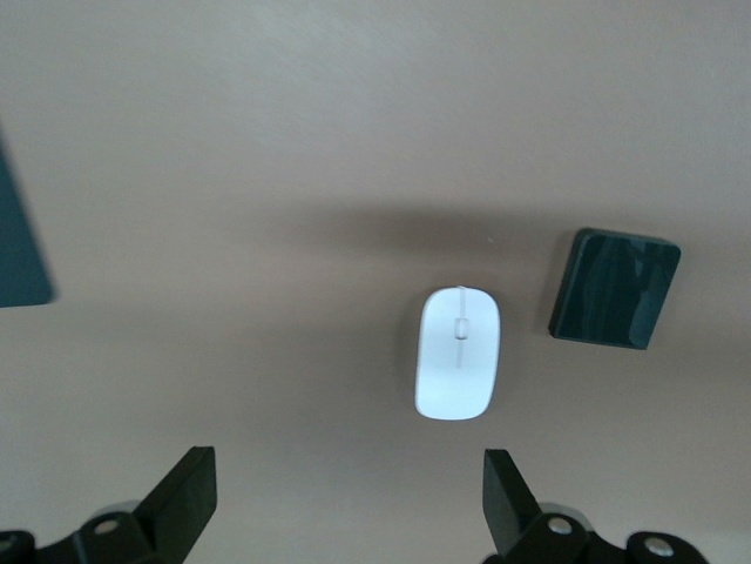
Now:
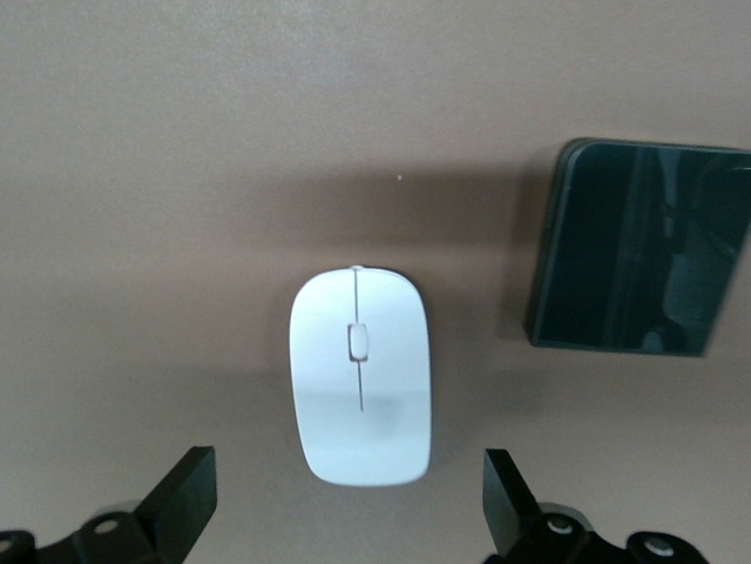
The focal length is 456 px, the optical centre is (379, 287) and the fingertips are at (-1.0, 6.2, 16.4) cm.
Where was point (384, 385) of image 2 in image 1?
[472, 354]
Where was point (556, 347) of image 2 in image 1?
[567, 339]
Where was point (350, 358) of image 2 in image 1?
[455, 337]
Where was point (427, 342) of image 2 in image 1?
[499, 333]
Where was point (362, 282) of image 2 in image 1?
[466, 296]
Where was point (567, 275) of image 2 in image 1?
[576, 299]
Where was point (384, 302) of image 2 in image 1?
[478, 308]
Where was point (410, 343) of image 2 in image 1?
[489, 332]
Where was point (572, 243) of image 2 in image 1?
[580, 282]
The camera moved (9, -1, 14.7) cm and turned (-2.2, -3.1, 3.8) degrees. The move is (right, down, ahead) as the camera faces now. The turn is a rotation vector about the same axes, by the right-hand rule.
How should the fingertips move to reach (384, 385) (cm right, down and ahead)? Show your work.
In image 1: (472, 354)
Lens distortion: small
Corrected for the turn = (472, 354) rotated by (2.2, 3.1, -3.8) degrees = (501, 330)
Parallax in x = 501 - 384 = 117 px
Pixels from centre = 501 - 379 = 122 px
Depth = (focal length · move right - pixels from centre · move ahead) / parallax = (456 · 9 - 122 · 14.7) / 117 = (4104 - 1793.4) / 117 = 2310.6 / 117 = 19.7 cm
Right of the camera = (x - centre x) · depth / focal length = (384 - 379) · 19.7 / 456 = 0.2 cm
Down from the camera = (y - centre y) · depth / focal length = (385 - 287) · 19.7 / 456 = 4.2 cm
From the fingertips = (right, down, depth) - fingertips = (0.2, 4.2, 19.7) - (-1.0, 6.2, 16.4) = (1.2, -2.0, 3.3) cm
Between the fingers? no
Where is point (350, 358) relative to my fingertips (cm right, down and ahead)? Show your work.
In image 1: (455, 337)
Lens distortion: small
Corrected for the turn = (455, 337) rotated by (2.2, 3.1, -3.8) degrees = (483, 314)
Parallax in x = 483 - 350 = 133 px
Pixels from centre = 483 - 379 = 104 px
Depth = (focal length · move right - pixels from centre · move ahead) / parallax = (456 · 9 - 104 · 14.7) / 133 = (4104 - 1528.8) / 133 = 2575.2 / 133 = 19.4 cm
Right of the camera = (x - centre x) · depth / focal length = (350 - 379) · 19.4 / 456 = -1.2 cm
Down from the camera = (y - centre y) · depth / focal length = (358 - 287) · 19.4 / 456 = 3.0 cm
From the fingertips = (right, down, depth) - fingertips = (-1.2, 3.0, 19.4) - (-1.0, 6.2, 16.4) = (-0.2, -3.2, 3.0) cm
Between the fingers? no
